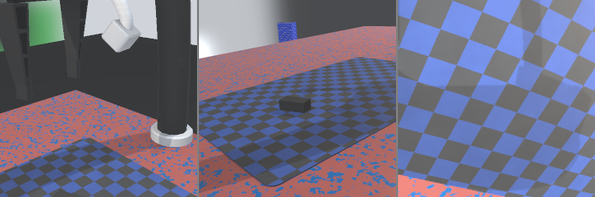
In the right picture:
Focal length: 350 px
Between the spot at (495, 21) and the spot at (416, 186), which is at greater depth? the spot at (416, 186)
what depth is the spot at (411, 28) at
Answer in centimeters. A rough figure will do. Write numbers in words. twenty-seven centimetres
Report the depth value at the spot at (473, 4). Answer in centimeters. A rough figure will do. Write numbers in words. twenty-seven centimetres
